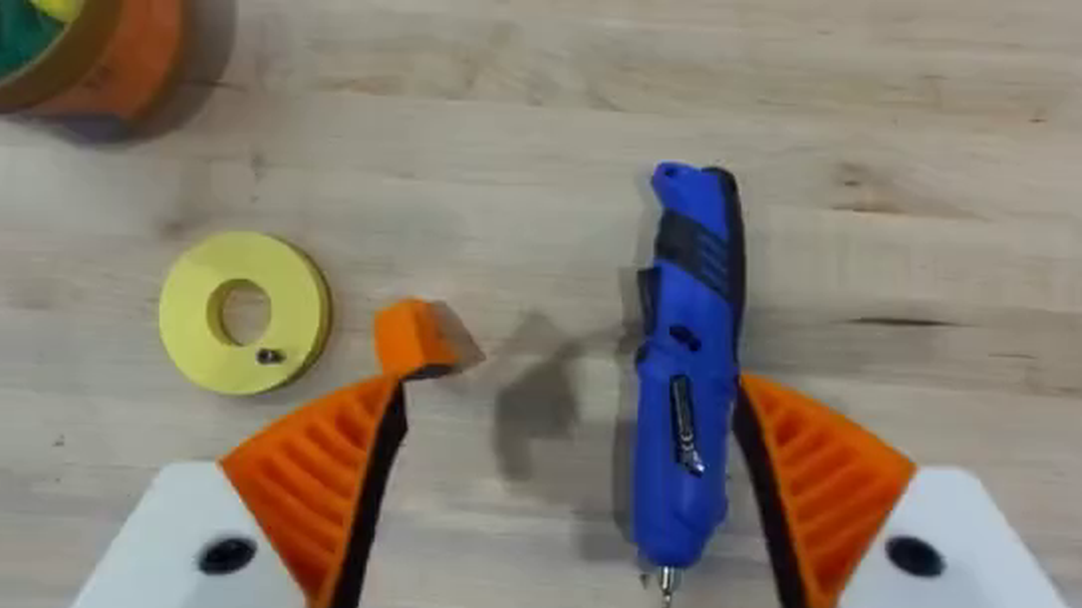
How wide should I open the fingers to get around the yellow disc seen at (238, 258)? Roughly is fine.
9 cm
